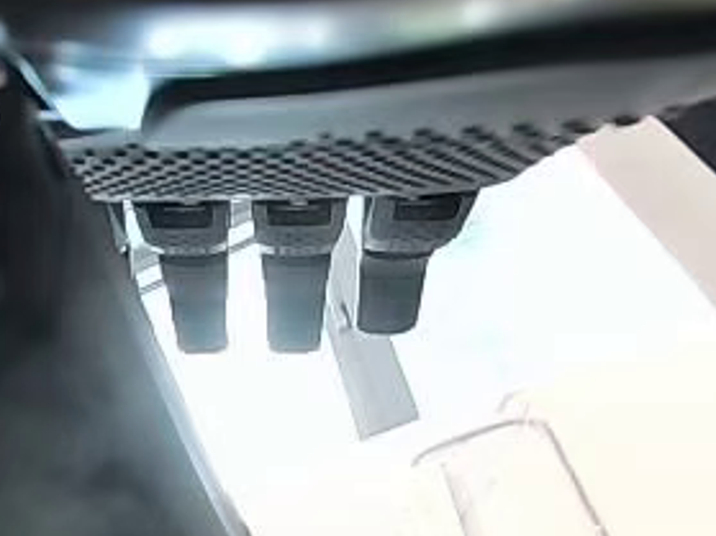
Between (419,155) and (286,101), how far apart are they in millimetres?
19

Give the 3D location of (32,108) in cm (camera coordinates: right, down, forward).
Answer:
(-2.2, -1.1, 5.3)

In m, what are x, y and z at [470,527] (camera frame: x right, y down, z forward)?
(0.135, 0.307, 0.916)

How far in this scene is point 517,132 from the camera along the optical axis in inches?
2.74

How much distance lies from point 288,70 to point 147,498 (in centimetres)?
3.1

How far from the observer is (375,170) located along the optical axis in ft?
0.268

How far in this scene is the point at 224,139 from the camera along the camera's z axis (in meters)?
0.066

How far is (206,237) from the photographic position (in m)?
0.131

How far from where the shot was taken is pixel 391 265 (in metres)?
0.153

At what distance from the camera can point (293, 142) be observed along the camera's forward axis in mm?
69

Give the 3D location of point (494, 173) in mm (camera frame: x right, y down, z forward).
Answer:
(13, -9, 84)

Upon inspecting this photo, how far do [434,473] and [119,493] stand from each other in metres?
0.955

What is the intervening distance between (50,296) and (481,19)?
0.031 metres

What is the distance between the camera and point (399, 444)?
3.424 ft

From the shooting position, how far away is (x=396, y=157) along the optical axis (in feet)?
0.251

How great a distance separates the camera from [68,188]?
0.173 ft

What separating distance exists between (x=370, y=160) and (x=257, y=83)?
0.023m

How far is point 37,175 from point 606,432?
818mm
